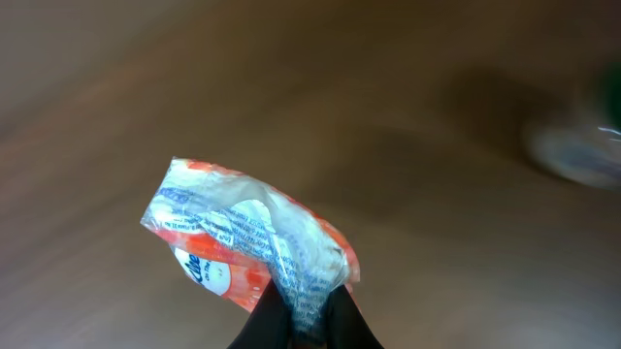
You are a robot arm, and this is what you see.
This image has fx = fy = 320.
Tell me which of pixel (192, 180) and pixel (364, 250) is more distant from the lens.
pixel (364, 250)
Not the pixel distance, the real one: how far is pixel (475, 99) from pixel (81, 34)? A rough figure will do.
34cm
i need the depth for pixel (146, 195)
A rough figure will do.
23cm
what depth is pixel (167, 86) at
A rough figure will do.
26cm
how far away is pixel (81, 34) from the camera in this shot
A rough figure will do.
27cm
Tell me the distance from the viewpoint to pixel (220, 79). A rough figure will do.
26cm
